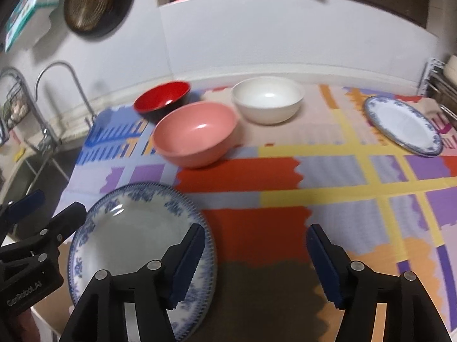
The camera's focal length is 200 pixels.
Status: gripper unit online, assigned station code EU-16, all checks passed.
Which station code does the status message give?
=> The station code given is EU-16.
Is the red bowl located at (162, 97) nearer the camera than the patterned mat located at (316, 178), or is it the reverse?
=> the patterned mat
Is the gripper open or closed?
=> It's open.
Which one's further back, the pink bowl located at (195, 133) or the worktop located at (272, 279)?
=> the pink bowl
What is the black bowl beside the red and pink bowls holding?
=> That bowl is white, not black, and no contents are visible.
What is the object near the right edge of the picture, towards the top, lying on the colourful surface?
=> A blue and white plate.
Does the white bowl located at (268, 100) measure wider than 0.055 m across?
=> yep
